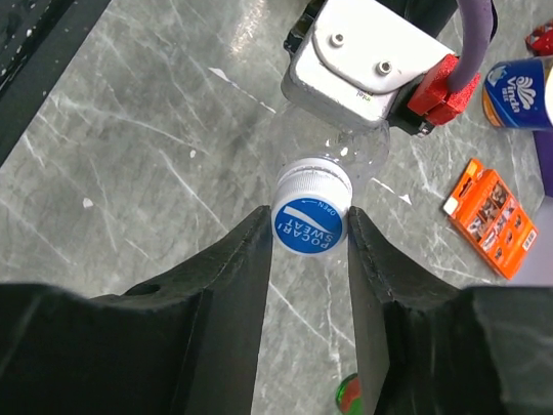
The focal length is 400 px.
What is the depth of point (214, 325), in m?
0.067
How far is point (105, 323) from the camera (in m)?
0.040
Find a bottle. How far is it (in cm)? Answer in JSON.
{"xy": [326, 163], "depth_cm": 15.8}
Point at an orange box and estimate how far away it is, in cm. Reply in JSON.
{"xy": [482, 209], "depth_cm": 60.5}
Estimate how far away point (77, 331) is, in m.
0.036
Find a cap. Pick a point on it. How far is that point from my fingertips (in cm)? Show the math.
Where the fingertips would meet: pixel (308, 216), depth ~ 14.9 cm
Cap: pixel (311, 202), depth ~ 13.9 cm
Ahead = object depth - fingertip depth = 13.9 - 14.9 = -1.0 cm
Right of the fingertips ~ 0.1 cm
Down from the fingertips ~ -0.6 cm
Straight-line distance = sqrt(ahead**2 + right**2 + down**2) = sqrt((-1.0)**2 + 0.1**2 + (-0.6)**2) = 1.2 cm
